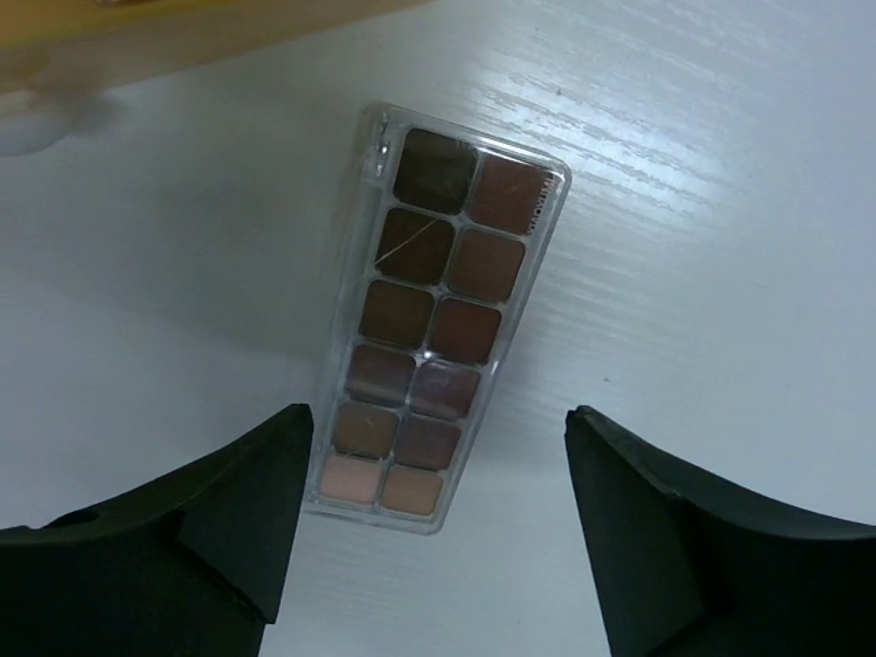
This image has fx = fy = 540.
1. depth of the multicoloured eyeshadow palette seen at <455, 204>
14.5 centimeters
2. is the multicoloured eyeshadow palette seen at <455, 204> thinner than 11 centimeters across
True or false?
True
